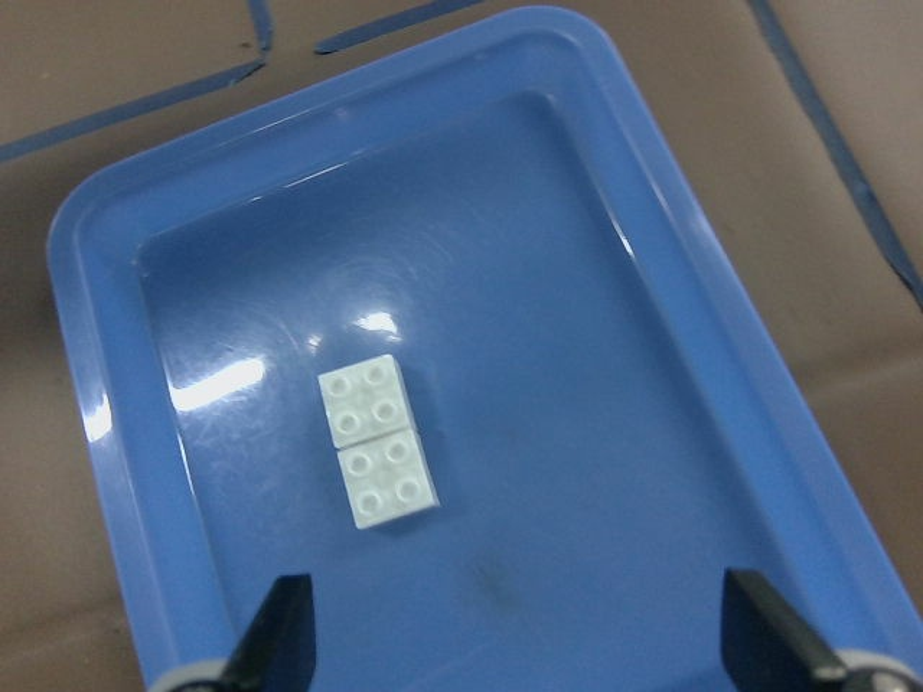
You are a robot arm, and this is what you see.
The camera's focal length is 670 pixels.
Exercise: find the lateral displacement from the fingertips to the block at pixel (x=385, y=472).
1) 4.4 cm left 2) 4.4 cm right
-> 1)
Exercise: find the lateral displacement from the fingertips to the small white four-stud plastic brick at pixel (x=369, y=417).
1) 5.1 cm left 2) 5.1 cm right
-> 1)
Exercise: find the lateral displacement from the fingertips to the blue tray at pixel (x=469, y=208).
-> 1.0 cm left
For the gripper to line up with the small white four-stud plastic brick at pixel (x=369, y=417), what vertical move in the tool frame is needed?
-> 1.9 cm up
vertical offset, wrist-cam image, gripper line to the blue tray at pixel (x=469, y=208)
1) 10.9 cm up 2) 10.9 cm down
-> 1)
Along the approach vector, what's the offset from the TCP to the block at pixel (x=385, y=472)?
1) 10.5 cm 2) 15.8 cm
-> 1)
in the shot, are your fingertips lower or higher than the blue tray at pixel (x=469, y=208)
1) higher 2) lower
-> 2)
